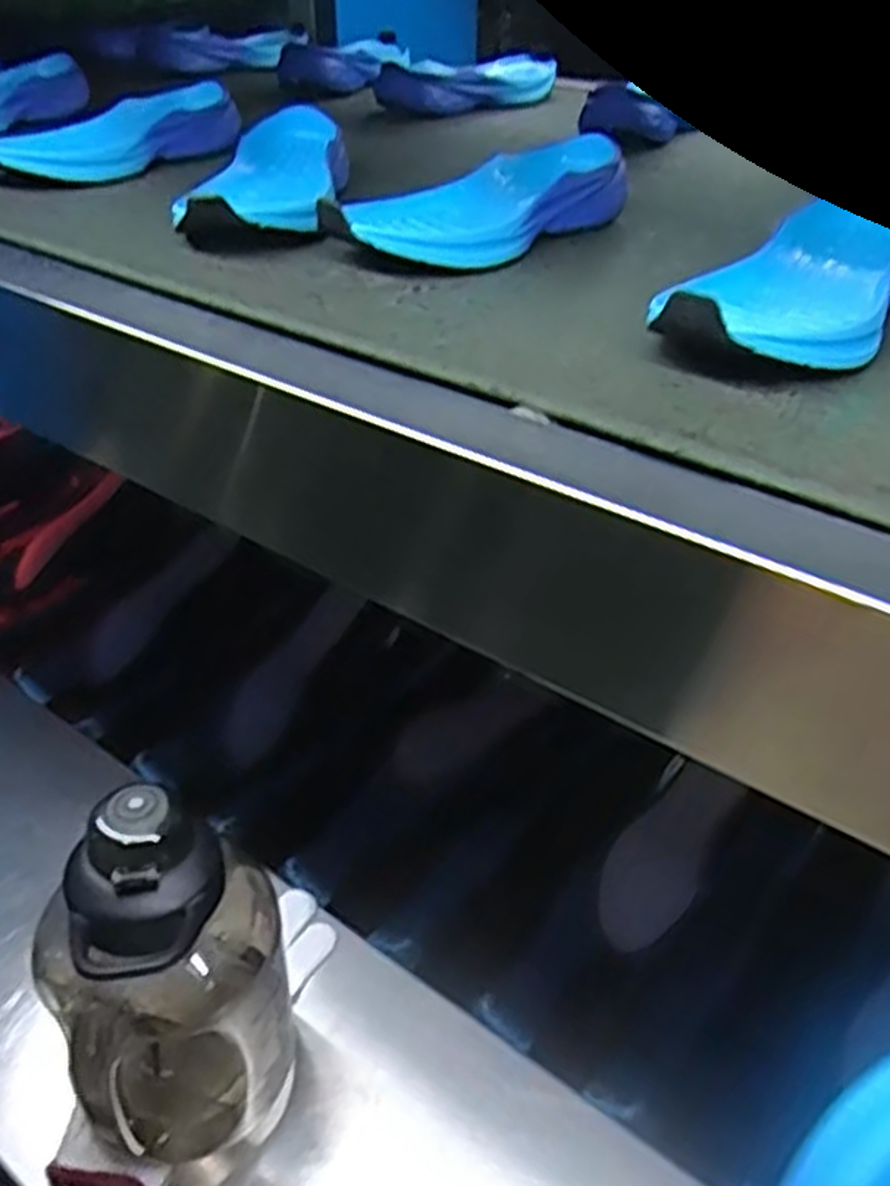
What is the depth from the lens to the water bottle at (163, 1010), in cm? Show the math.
Opposite edges: (136, 782), (185, 1185)
Actual size across the view ≈ 21.7 cm
Size in the image = sqrt((185 - 136)^2 + (1185 - 782)^2) = 406 px
Focal length ≈ 950 px
Depth = focal length * actual size / size in the image = 950 * 21.7 / 406 = 50.8 cm
